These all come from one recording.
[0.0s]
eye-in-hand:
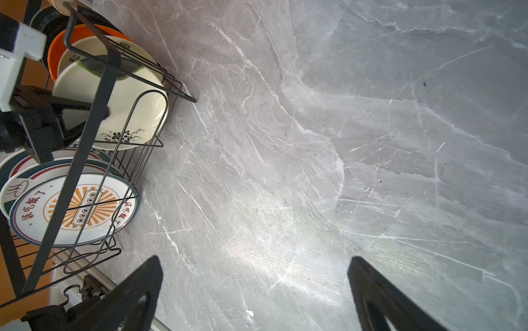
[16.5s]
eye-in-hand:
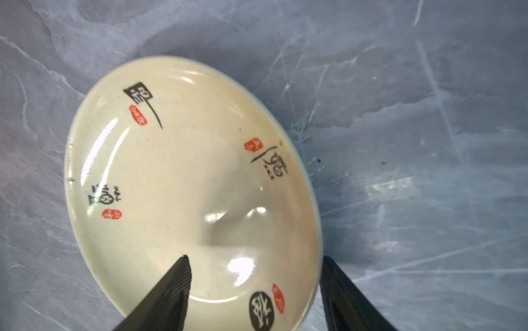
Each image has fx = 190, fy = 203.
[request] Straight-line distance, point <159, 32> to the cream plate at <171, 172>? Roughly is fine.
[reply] Approximately 7 cm
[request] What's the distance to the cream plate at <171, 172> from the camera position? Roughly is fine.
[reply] Approximately 11 cm
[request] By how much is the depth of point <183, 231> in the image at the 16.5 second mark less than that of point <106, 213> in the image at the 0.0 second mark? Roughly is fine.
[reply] 29 cm
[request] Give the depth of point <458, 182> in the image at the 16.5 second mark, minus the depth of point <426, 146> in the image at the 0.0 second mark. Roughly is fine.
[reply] -13 cm
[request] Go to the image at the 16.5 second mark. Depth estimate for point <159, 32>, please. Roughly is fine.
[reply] Approximately 10 cm
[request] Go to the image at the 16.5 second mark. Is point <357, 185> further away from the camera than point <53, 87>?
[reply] No
